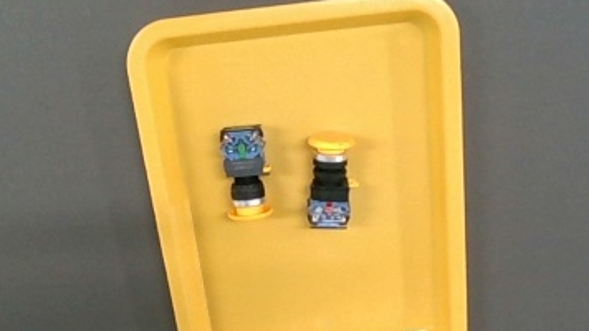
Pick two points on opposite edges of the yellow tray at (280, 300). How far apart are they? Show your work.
True size ≈ 26.6 cm
Opposite edges: (153, 209), (463, 174)
Size in the image = √((463 − 153)² + (209 − 174)²) = 312 px
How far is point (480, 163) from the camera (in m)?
0.559
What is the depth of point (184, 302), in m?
0.592
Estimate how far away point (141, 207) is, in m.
0.587
